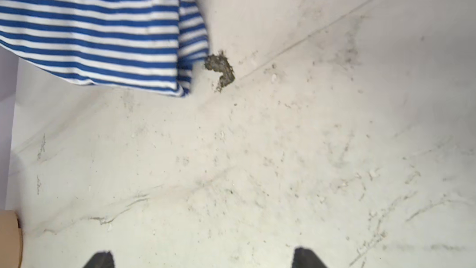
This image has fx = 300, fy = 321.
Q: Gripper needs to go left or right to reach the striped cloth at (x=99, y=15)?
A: Looks like left.
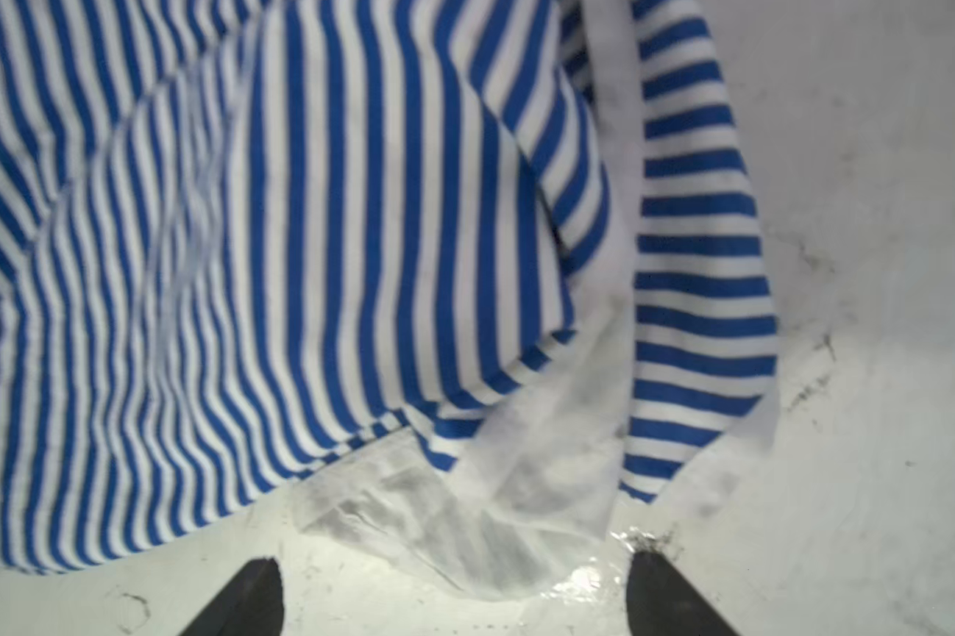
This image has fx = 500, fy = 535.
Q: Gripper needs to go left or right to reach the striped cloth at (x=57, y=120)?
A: Looks like left.
